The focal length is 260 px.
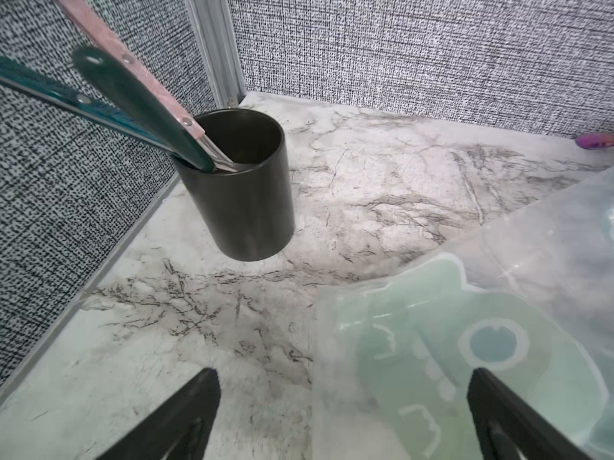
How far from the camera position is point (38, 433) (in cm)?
18.1

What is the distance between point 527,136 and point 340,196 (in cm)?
32.7

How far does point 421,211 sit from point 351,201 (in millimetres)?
80

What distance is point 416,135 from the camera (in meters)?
0.37

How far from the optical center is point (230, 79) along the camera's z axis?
0.45 metres

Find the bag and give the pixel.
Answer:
(541, 279)

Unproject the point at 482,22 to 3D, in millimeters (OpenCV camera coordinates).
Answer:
(249, -277, 340)

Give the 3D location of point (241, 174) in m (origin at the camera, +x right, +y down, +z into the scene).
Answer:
(-0.041, -0.034, 0.177)

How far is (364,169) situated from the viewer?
0.33 m

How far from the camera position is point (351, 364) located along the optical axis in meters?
0.19

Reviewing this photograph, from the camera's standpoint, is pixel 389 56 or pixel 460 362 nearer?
pixel 460 362

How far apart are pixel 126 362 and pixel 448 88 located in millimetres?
516

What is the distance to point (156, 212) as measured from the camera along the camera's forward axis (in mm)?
291

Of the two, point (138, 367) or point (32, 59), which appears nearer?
point (138, 367)

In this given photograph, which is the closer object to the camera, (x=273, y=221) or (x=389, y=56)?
(x=273, y=221)

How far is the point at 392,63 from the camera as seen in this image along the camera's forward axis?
0.40 m

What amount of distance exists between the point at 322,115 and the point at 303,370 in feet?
1.13

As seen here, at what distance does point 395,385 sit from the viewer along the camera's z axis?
0.586 feet

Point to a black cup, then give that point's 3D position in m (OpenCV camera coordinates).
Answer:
[241, 207], at (-0.046, -0.015, 0.198)
